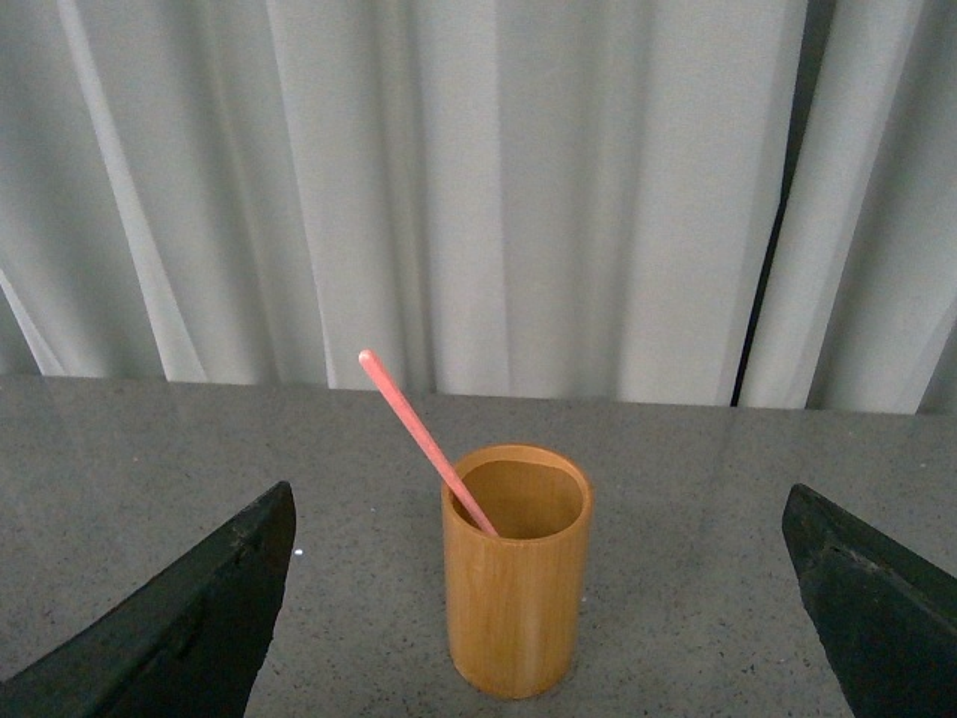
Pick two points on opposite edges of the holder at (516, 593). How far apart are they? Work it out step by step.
Physical size ≈ 7.6 cm
Opposite edges: (444, 572), (583, 572)
Size in the image = 583 − 444 = 139 px
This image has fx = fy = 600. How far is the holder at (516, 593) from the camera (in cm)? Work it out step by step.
Distance = focal length × physical size ÷ size in the image = 600 × 7.6 ÷ 139 = 32.8 cm
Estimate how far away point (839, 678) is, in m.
0.09
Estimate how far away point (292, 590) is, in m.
0.43
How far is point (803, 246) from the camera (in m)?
0.54
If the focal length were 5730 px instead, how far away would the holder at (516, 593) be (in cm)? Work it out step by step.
Distance = focal length × physical size ÷ size in the image = 5730 × 7.6 ÷ 139 = 313.3 cm
